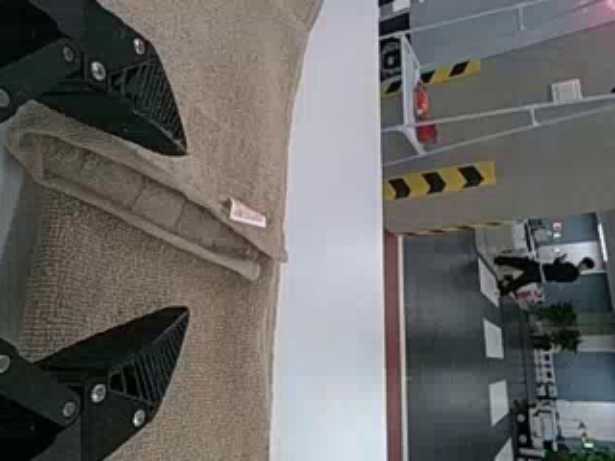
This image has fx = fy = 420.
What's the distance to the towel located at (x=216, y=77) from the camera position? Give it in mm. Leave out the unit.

276

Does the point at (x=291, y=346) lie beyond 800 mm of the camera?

No

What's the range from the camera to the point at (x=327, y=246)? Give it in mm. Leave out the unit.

404

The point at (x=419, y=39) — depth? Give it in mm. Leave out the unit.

2362

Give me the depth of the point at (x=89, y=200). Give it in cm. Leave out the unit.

19.7

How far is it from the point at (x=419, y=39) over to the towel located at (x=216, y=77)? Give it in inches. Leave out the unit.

95.5

